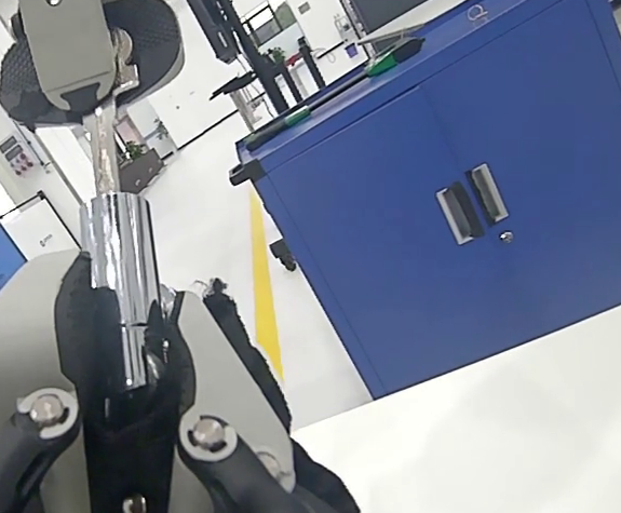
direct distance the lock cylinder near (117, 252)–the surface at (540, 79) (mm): 1050
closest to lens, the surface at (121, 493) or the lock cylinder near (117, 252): surface at (121, 493)
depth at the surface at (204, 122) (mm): 6612
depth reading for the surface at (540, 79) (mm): 1039
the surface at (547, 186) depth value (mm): 1089
